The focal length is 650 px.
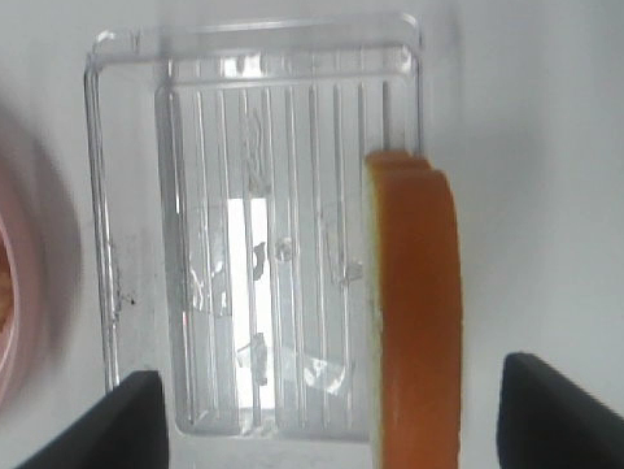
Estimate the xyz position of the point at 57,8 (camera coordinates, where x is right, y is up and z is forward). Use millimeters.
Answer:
(-120, 107, 312)

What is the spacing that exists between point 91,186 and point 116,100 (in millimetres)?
43

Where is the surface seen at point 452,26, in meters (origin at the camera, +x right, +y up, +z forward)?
(0.061, 0.090, 0.282)

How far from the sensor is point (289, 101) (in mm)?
298

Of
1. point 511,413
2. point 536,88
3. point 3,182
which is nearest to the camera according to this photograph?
point 511,413

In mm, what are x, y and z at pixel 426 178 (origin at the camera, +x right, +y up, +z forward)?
(29, 14, 165)

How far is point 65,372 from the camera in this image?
0.33 meters

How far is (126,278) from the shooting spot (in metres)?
0.32

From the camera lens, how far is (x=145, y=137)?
0.31m

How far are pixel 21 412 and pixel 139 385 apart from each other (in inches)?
10.62

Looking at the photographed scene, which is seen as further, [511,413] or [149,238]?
[149,238]

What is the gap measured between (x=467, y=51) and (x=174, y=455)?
23.9cm

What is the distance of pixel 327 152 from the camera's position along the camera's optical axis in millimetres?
298

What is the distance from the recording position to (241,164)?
0.30 meters

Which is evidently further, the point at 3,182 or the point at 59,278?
the point at 59,278

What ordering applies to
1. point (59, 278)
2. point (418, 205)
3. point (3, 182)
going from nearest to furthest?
point (418, 205), point (3, 182), point (59, 278)

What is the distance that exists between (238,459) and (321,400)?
0.175 feet

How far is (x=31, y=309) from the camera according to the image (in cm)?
30.4

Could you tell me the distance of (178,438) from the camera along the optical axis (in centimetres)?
32.7

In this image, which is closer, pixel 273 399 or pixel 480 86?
pixel 480 86

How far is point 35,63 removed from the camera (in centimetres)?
31.7

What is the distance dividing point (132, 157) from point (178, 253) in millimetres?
51
